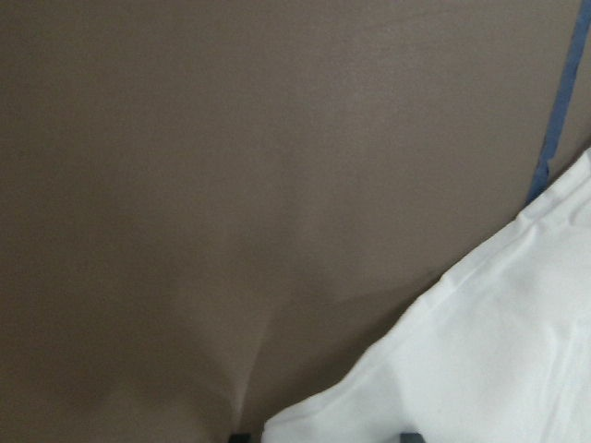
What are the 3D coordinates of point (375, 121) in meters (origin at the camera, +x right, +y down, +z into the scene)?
(0.034, -0.044, 0.183)

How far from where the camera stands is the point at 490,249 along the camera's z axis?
0.197m

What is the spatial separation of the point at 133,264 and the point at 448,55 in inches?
6.42

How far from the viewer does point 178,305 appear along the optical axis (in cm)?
15.3

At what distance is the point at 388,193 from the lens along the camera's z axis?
0.184 meters

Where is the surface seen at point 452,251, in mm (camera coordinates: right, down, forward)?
(71, 12, 195)

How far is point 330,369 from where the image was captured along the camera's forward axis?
0.564 ft

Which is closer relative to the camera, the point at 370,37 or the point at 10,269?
the point at 10,269

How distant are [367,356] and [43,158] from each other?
0.134 metres

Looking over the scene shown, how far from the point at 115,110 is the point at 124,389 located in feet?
0.314

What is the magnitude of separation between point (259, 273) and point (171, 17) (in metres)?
0.099

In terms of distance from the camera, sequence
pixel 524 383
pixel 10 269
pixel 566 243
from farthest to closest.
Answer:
pixel 566 243
pixel 524 383
pixel 10 269

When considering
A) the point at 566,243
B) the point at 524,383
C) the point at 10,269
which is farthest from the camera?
the point at 566,243

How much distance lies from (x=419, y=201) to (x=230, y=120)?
0.089m

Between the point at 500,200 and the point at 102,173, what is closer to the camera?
the point at 102,173

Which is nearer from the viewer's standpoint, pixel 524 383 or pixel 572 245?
pixel 524 383

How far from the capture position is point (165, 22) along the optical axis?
0.154 meters

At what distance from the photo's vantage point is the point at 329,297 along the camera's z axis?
173 mm

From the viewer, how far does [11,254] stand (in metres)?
0.136

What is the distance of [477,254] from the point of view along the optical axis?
0.195 m

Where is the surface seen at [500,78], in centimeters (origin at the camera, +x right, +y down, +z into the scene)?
(9.9, -7.0, 20.7)

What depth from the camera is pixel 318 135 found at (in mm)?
173

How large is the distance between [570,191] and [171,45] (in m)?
0.196
